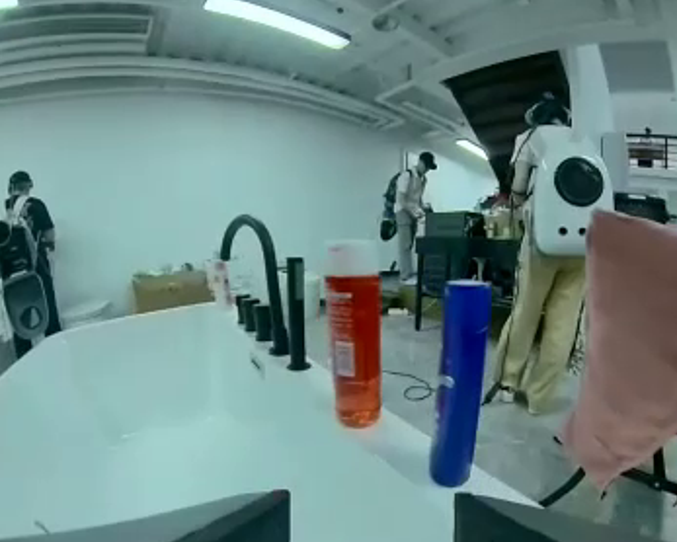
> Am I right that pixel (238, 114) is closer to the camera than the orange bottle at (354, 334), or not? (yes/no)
No.
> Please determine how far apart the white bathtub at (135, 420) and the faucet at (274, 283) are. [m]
I get 0.931m.
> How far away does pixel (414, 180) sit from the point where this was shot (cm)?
Close to 357.9cm.
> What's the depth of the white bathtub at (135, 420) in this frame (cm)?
I'd estimate 95.4cm.
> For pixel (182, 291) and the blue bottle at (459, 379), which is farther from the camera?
The farther one is pixel (182, 291).
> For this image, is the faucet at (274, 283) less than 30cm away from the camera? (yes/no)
No.
